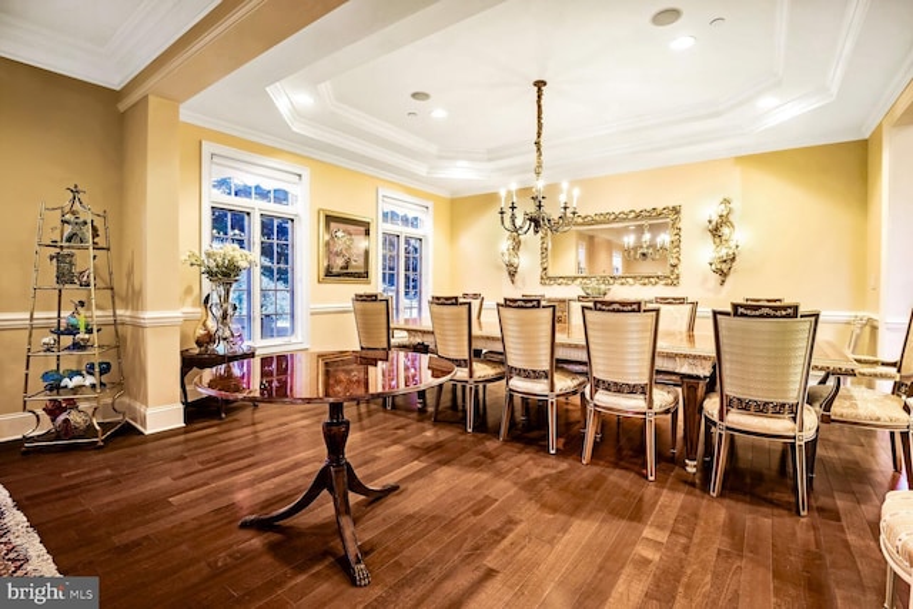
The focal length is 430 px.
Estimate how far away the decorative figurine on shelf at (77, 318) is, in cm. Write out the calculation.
Opposite edges: (79, 300), (79, 333)
True size ≈ 23.7 cm
Size in pixels = 333 - 300 = 33 px
Distance from the camera = focal length × true size / size in pixels = 430 × 23.7 / 33 = 308.8 cm
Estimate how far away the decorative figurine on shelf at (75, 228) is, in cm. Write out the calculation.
Opposite edges: (75, 214), (75, 244)
True size ≈ 21.9 cm
Size in pixels = 244 - 214 = 30 px
Distance from the camera = focal length × true size / size in pixels = 430 × 21.9 / 30 = 313.9 cm
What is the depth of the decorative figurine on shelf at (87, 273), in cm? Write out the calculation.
Opposite edges: (92, 255), (91, 286)
True size ≈ 22.8 cm
Size in pixels = √((92 - 91)² + (286 - 255)²) = 31 px
Distance from the camera = focal length × true size / size in pixels = 430 × 22.8 / 31 = 316.3 cm
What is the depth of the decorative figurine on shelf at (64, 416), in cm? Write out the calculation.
Opposite edges: (47, 417), (90, 417)
True size ≈ 30.3 cm
Size in pixels = 90 - 47 = 43 px
Distance from the camera = focal length × true size / size in pixels = 430 × 30.3 / 43 = 303.0 cm
